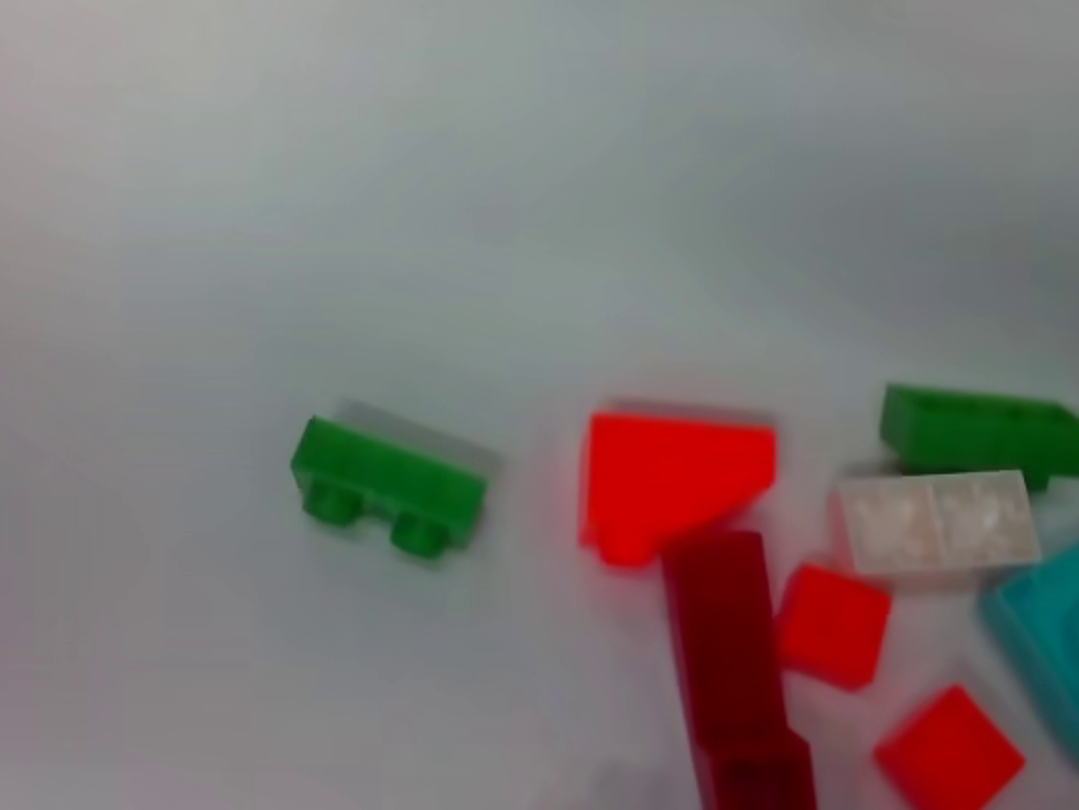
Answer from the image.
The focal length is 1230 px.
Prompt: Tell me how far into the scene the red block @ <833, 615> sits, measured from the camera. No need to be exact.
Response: Depth: 21 centimetres.

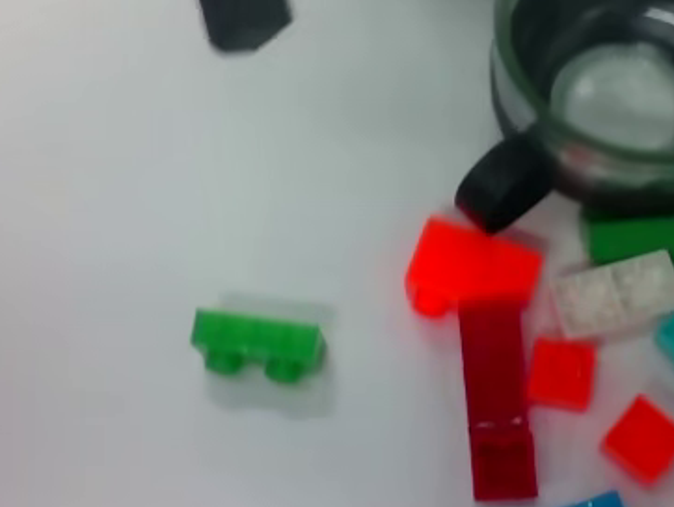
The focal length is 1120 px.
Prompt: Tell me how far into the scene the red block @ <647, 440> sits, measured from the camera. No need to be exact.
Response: Depth: 28 centimetres.

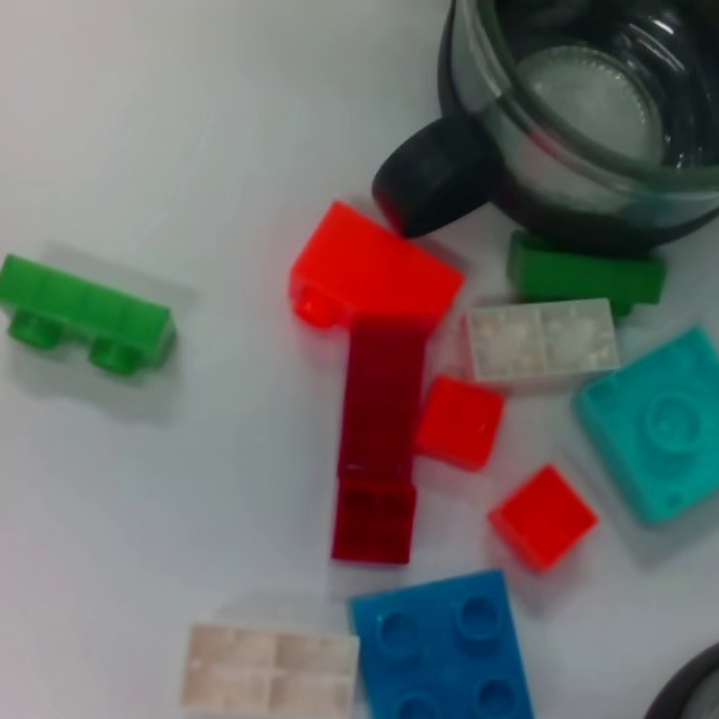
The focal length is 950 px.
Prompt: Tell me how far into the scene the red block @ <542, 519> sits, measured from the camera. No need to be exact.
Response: Depth: 20 centimetres.

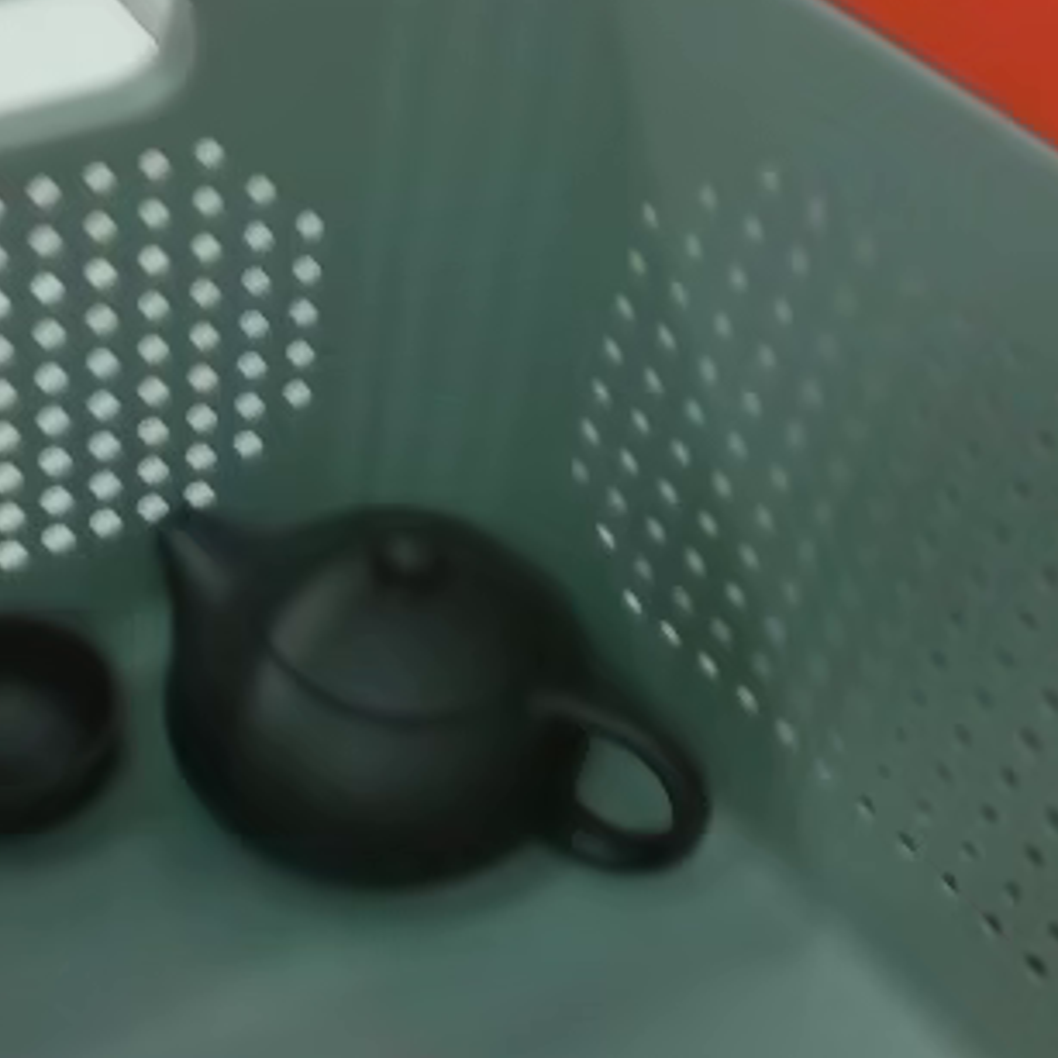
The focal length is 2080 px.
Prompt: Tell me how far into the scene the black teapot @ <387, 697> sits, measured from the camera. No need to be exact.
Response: Depth: 37 centimetres.

